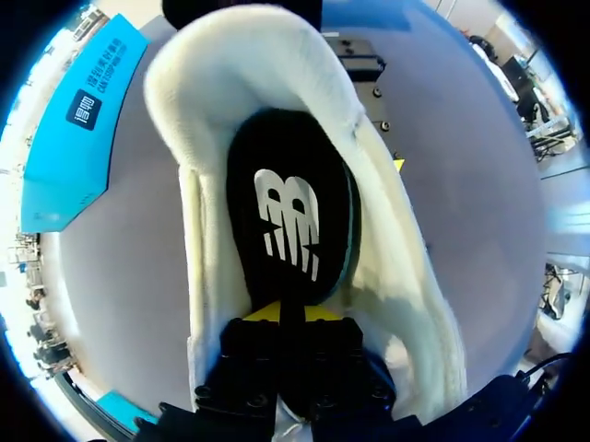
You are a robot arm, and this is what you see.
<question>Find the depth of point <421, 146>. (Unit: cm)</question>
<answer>Depth: 12.8 centimetres.</answer>
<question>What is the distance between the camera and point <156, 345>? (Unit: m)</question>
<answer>That's 0.151 metres.</answer>
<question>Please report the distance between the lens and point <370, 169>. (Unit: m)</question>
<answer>Approximately 0.050 metres.</answer>
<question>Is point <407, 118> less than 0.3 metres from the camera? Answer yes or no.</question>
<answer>Yes</answer>
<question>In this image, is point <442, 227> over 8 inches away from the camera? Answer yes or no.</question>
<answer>No</answer>
